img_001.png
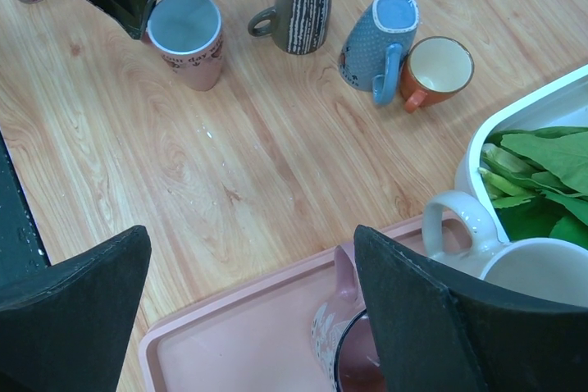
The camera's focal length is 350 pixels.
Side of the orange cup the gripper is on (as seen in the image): left
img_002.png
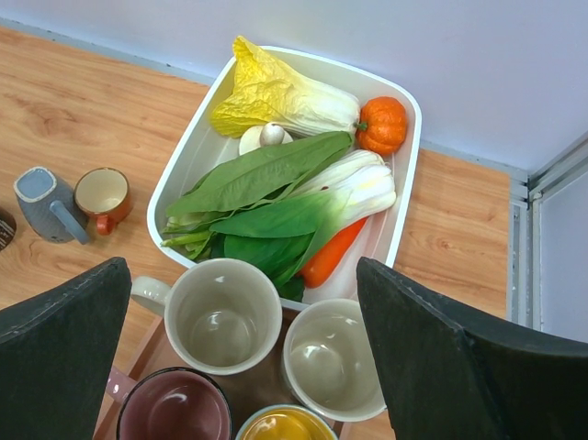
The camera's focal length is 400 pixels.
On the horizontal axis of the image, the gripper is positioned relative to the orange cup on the right.
